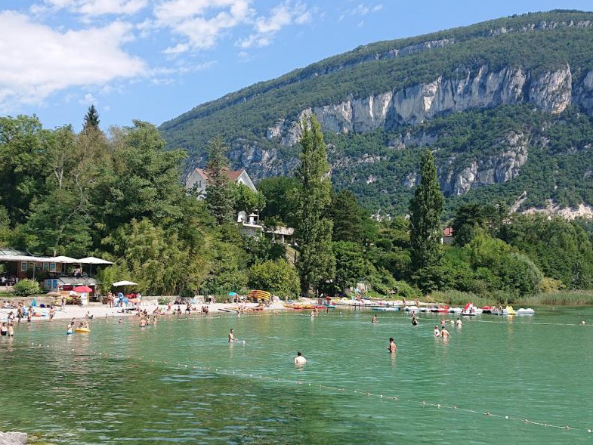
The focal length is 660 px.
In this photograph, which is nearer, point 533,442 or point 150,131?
point 533,442

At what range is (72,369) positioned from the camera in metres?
27.6

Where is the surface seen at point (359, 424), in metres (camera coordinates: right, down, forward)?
(1.77, 5.72, 18.44)

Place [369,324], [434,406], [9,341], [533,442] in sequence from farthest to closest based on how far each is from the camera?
[369,324]
[9,341]
[434,406]
[533,442]

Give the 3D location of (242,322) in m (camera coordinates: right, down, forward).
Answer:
(-4.26, 7.99, 52.02)

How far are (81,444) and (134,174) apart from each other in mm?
52339

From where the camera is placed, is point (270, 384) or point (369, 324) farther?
point (369, 324)

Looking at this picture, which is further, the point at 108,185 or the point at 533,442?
the point at 108,185

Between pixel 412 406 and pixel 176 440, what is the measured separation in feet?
27.6

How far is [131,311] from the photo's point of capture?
56.3 m

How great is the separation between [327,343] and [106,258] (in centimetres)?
3126

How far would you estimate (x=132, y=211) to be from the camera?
64.5m

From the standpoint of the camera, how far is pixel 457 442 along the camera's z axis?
54.4 feet

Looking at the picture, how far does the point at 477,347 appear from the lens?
39.2 meters

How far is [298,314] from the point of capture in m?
62.8

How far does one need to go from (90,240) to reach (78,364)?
3699 centimetres

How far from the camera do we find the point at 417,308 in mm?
73110

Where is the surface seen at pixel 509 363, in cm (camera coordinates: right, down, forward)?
(1046, 691, 3216)

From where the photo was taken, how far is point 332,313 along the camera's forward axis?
65.3m

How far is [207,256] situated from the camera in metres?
68.4

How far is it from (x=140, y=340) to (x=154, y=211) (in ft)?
90.1

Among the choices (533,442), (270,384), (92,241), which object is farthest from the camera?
(92,241)

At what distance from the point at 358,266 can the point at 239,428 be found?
6231cm
